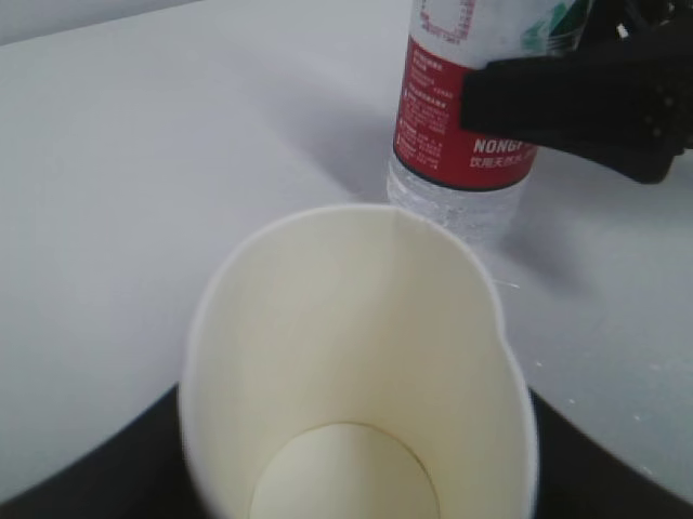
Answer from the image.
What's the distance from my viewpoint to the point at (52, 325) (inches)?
7.8 inches
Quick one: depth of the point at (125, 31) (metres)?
0.365 metres
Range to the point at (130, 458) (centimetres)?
7.7 centimetres
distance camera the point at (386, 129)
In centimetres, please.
32.4 centimetres
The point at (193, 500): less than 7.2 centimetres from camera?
No
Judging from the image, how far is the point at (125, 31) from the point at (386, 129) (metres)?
0.194 metres
